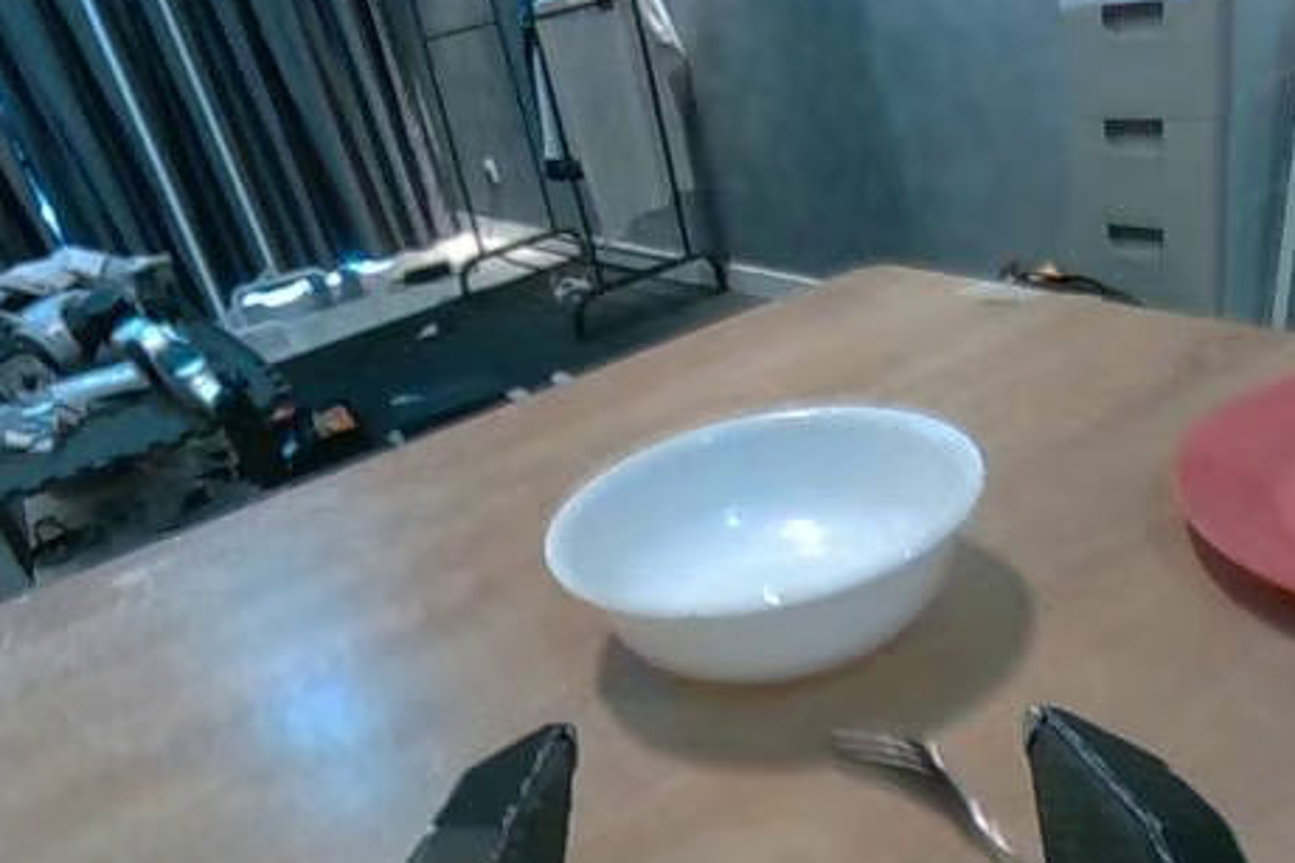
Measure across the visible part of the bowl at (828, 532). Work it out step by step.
Actual size ≈ 12.6 cm
Edge pixels: (565, 592), (976, 500)
Apparent size = √((976 − 565)² + (592 − 500)²) = 421 px
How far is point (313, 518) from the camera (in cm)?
57.8
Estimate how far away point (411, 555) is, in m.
0.51
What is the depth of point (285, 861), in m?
0.34
